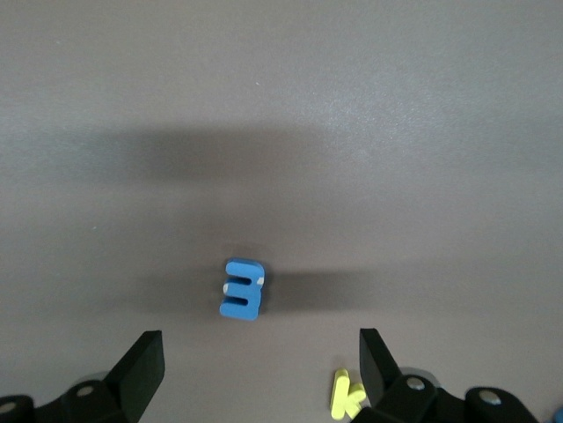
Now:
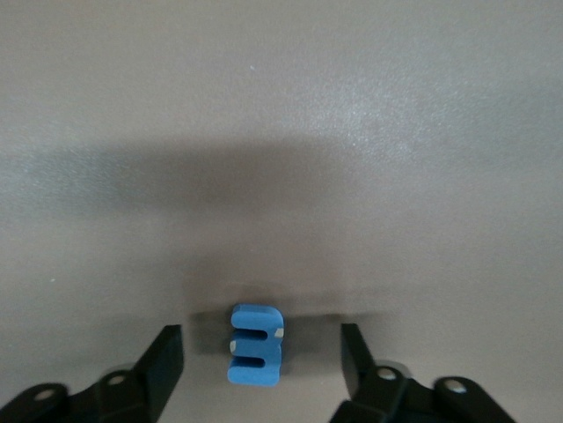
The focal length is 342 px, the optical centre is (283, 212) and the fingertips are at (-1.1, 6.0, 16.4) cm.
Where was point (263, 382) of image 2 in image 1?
[245, 316]
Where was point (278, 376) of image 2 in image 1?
[257, 313]
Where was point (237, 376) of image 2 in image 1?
[227, 311]
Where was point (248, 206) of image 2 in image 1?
[247, 184]
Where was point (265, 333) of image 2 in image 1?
[250, 280]
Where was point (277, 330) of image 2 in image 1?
[259, 279]
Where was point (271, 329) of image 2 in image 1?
[255, 277]
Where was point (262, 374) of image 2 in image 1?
[245, 311]
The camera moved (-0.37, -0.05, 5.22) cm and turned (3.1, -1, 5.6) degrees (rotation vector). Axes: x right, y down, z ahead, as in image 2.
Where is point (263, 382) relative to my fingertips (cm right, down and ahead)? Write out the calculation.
In image 1: (245, 316)
Lens distortion: small
Without the rotation = (245, 316) rotated by (-3.1, 1, -5.6) degrees = (262, 339)
Disparity in y = 339 - 382 = -43 px
Pixels from centre = 339 - 212 = 127 px
Depth = (focal length * move down - pixels from centre * move ahead) / disparity = (342 * (-0.05) - 127 * 5.22) / (-43) = (-17.1 - 662.94) / (-43) = -680.04 / (-43) = 15.8 cm
Right of the camera = (x - centre x) * depth / focal length = (263 - 283) * 15.8 / 342 = -0.9 cm
Down from the camera = (y - centre y) * depth / focal length = (382 - 212) * 15.8 / 342 = 7.9 cm
From the fingertips = (right, down, depth) - fingertips = (-0.9, 7.9, 15.8) - (-1.1, 6.0, 16.4) = (0.2, 1.9, -0.6) cm
If I closed now, would that point be between the fingertips? no
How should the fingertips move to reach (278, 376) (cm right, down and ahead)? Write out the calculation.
In image 1: (257, 313)
Lens distortion: small
Without the rotation = (257, 313) rotated by (-3.1, 1, -5.6) degrees = (274, 335)
Disparity in y = 335 - 376 = -41 px
Pixels from centre = 335 - 212 = 123 px
Depth = (focal length * move down - pixels from centre * move ahead) / disparity = (342 * (-0.05) - 123 * 5.22) / (-41) = (-17.1 - 642.06) / (-41) = -659.16 / (-41) = 16.1 cm
Right of the camera = (x - centre x) * depth / focal length = (278 - 283) * 16.1 / 342 = -0.2 cm
Down from the camera = (y - centre y) * depth / focal length = (376 - 212) * 16.1 / 342 = 7.7 cm
From the fingertips = (right, down, depth) - fingertips = (-0.2, 7.7, 16.1) - (-1.1, 6.0, 16.4) = (0.9, 1.7, -0.3) cm
If I closed now, would that point be between the fingertips? maybe
